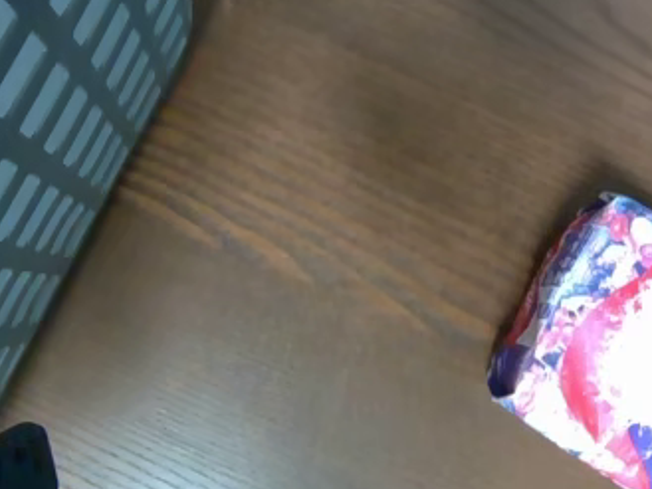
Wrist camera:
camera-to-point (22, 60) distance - 19.8 centimeters
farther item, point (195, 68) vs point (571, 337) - point (195, 68)
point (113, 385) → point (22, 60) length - 22.2 centimeters
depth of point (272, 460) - 36.6 centimeters
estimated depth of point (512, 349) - 33.8 centimeters
